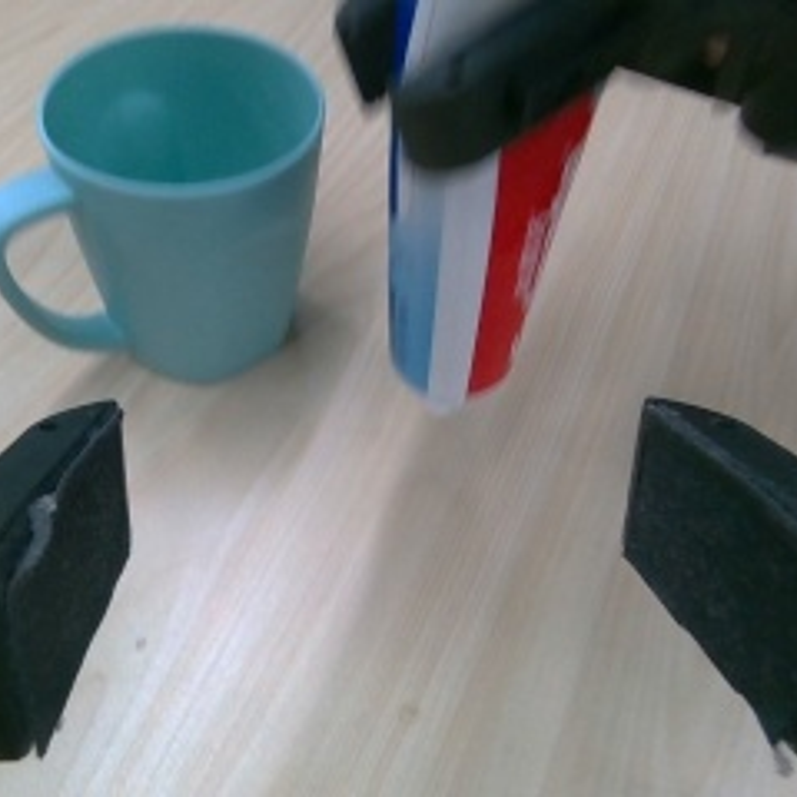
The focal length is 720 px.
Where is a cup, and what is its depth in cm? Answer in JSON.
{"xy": [177, 121], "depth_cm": 26.6}
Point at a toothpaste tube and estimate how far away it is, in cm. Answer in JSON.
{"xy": [476, 210], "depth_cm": 15.5}
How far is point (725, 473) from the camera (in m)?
0.080
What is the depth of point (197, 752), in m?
0.208
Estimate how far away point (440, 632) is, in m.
0.231
